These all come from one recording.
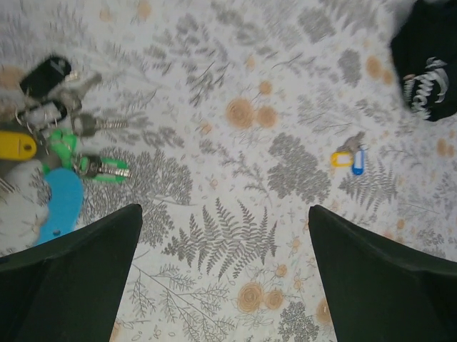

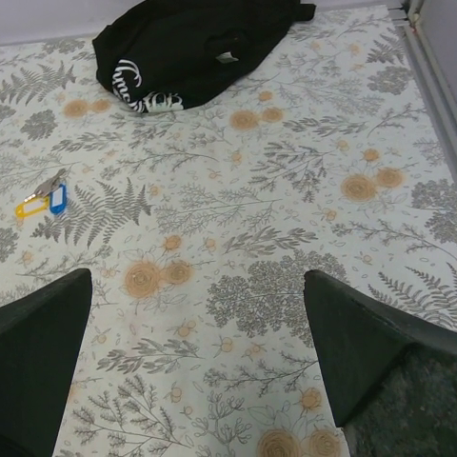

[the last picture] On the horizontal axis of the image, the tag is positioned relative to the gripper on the left.
